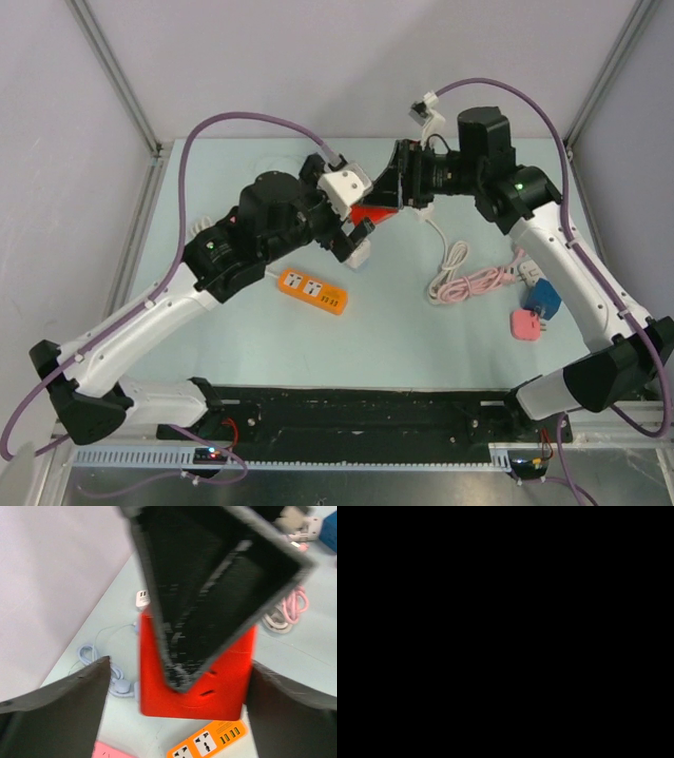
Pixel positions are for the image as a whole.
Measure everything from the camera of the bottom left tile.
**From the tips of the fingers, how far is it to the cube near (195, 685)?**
34 mm

